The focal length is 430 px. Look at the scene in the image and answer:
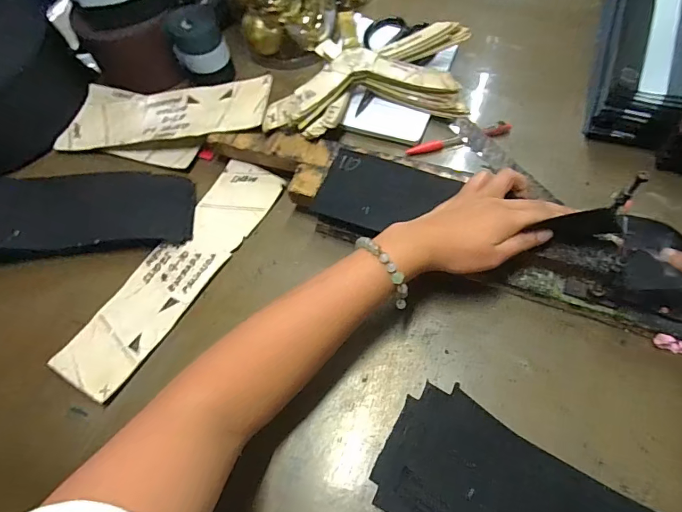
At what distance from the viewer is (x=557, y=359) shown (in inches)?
14.97

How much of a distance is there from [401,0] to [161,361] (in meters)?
0.620

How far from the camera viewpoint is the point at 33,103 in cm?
56.3

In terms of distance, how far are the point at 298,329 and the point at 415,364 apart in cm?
13.3

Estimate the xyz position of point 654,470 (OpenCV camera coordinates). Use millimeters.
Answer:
(260, 178, 326)

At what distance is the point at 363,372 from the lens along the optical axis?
15.37 inches

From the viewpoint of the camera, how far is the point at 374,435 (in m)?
0.365

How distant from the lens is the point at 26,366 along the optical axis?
0.427m

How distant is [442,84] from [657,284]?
324mm

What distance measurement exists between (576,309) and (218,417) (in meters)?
0.325

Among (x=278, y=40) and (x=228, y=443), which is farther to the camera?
(x=278, y=40)

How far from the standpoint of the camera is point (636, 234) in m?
0.360

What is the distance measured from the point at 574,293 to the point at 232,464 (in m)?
0.324

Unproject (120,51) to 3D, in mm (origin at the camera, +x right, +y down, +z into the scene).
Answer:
(-279, -260, 585)

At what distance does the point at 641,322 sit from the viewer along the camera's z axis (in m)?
0.371

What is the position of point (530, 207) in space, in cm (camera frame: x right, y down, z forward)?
(16.7, -4.2, 36.5)

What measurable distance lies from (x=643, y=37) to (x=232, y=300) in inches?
21.17

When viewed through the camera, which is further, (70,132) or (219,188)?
(70,132)

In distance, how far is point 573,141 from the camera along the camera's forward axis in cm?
49.6

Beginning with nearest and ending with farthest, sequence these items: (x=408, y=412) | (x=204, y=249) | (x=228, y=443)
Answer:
(x=228, y=443)
(x=408, y=412)
(x=204, y=249)

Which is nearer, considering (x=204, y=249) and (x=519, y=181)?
(x=519, y=181)

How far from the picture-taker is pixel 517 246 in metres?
0.361

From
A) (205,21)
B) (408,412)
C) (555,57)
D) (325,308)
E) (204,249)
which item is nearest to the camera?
(325,308)
